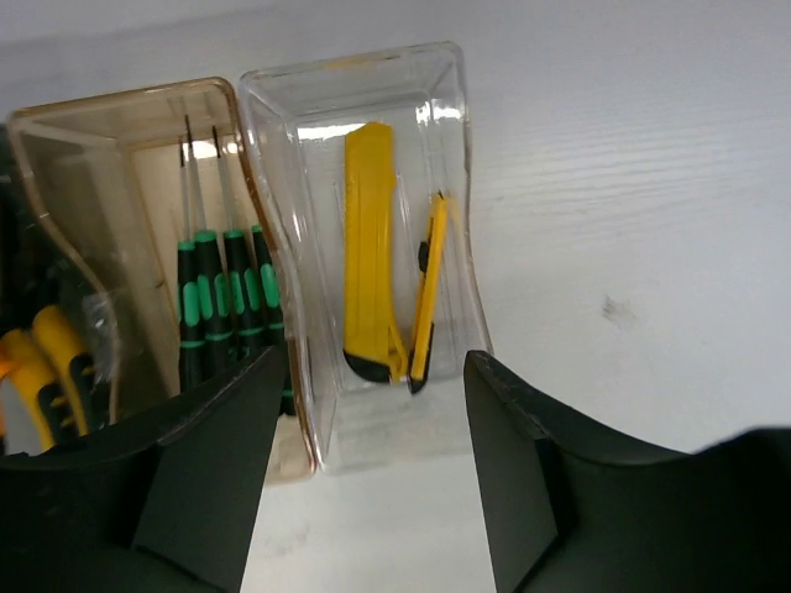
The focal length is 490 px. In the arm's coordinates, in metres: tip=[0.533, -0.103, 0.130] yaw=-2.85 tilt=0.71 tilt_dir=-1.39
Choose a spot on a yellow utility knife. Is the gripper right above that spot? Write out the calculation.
Yellow utility knife: at (375, 351)
Where the gripper would land: (363, 306)
Error right in the picture ≈ 0.006 m
Error up in the picture ≈ -0.024 m
Picture right, in the arm's axes = (cos(yaw), sin(yaw)) = (cos(-2.85), sin(-2.85)) = (-0.958, -0.287)
Picture up, in the arm's axes = (-sin(yaw), cos(yaw)) = (0.287, -0.958)
Move = error right × picture right + error up × picture up = 0.006 × (-0.958, -0.287) + (-0.024) × (0.287, -0.958) = (-0.013, 0.021) m
Target = tip + move = (0.533, -0.103) + (-0.013, 0.021) = (0.520, -0.082) m
Length of the move = √((-0.013)² + 0.021²) = 0.025 m
Lined up (within 0.02 m)? 0.025 ≥ 0.02, so no
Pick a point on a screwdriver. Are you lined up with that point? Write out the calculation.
Screwdriver: at (245, 295)
Where the gripper would land: (363, 306)
Error right in the picture ≈ -0.056 m
Error up in the picture ≈ 0.005 m
Picture right, in the arm's axes = (cos(yaw), sin(yaw)) = (cos(-2.85), sin(-2.85)) = (-0.958, -0.287)
Picture up, in the arm's axes = (-sin(yaw), cos(yaw)) = (0.287, -0.958)
Move = error right × picture right + error up × picture up = -0.056 × (-0.958, -0.287) + 0.005 × (0.287, -0.958) = (0.055, 0.011) m
Target = tip + move = (0.533, -0.103) + (0.055, 0.011) = (0.588, -0.092) m
Length of the move = √(0.055² + 0.011²) = 0.056 m
Lined up (within 0.02 m)? 0.056 ≥ 0.02, so no
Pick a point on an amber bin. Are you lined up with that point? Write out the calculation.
Amber bin: at (97, 157)
Where the gripper would land: (363, 306)
Error right in the picture ≈ -0.117 m
Error up in the picture ≈ 0.069 m
Picture right, in the arm's axes = (cos(yaw), sin(yaw)) = (cos(-2.85), sin(-2.85)) = (-0.958, -0.287)
Picture up, in the arm's axes = (-sin(yaw), cos(yaw)) = (0.287, -0.958)
Move = error right × picture right + error up × picture up = -0.117 × (-0.958, -0.287) + 0.069 × (0.287, -0.958) = (0.132, -0.033) m
Target = tip + move = (0.533, -0.103) + (0.132, -0.033) = (0.665, -0.136) m
Length of the move = √(0.132² + (-0.033)²) = 0.136 m
Lined up (within 0.02 m)? 0.136 ≥ 0.02, so no
